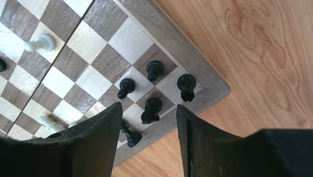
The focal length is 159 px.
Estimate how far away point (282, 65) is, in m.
0.16
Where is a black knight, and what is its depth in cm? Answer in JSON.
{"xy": [151, 110], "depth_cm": 15.2}
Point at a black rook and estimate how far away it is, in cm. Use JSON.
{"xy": [186, 87], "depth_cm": 13.4}
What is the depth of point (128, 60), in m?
0.15
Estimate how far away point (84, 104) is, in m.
0.18
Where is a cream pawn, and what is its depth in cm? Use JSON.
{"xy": [39, 43], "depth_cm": 13.8}
